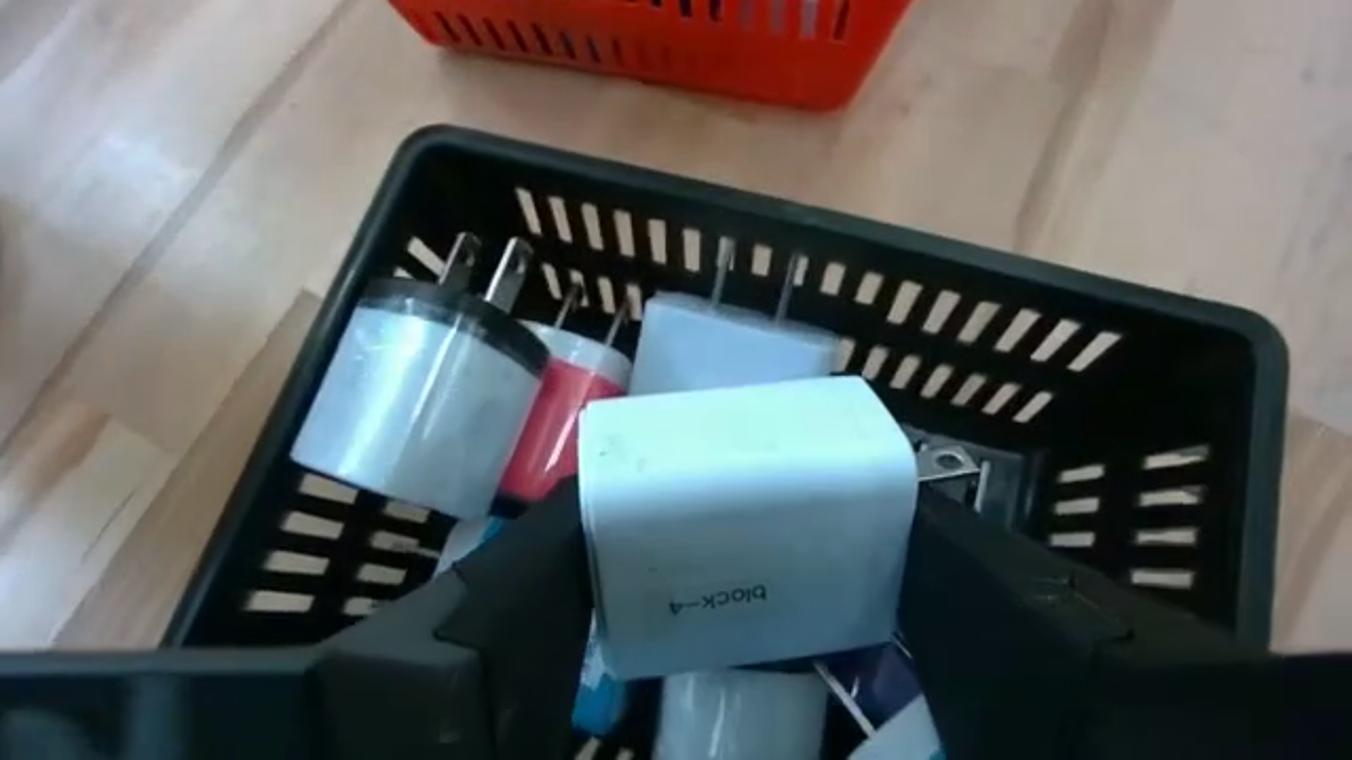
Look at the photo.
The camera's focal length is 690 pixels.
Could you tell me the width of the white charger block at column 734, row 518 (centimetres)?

4.4 cm

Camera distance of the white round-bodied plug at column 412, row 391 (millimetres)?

100 mm

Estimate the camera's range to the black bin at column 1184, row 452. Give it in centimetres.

11.2 cm

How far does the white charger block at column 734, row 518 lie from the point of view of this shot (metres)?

0.084 m

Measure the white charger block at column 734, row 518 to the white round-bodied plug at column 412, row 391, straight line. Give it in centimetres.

5.1 cm

